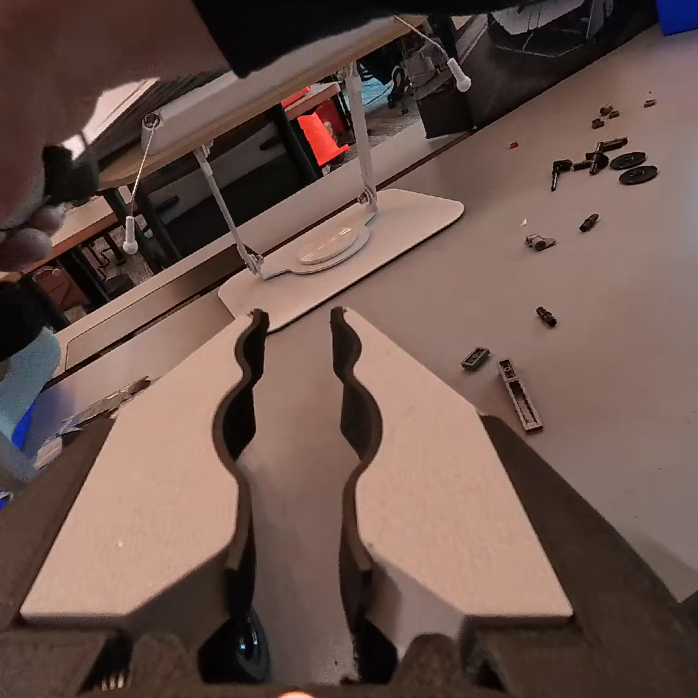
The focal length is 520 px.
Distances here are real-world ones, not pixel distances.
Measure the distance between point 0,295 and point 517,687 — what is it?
0.662ft

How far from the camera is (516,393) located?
0.273m

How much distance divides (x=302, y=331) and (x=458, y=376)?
6.05 inches

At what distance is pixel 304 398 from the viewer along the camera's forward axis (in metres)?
0.342

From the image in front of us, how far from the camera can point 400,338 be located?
1.167 ft

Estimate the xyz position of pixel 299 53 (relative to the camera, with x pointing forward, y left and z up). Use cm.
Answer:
(38.1, 3.7, 21.2)

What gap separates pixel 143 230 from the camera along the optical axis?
1467 mm

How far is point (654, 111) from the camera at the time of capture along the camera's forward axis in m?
0.488

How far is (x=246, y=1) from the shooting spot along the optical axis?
0.503 feet

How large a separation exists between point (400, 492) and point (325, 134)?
11.579 ft

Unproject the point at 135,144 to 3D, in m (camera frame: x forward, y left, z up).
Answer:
(0.382, 0.161, 0.152)

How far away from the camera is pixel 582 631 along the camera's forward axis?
6.3 cm

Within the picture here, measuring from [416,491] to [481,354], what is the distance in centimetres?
23.1

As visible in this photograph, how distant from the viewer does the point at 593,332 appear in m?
0.291

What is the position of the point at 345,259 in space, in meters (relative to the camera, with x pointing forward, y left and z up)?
(0.480, 0.005, 0.081)

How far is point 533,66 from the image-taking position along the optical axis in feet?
2.135
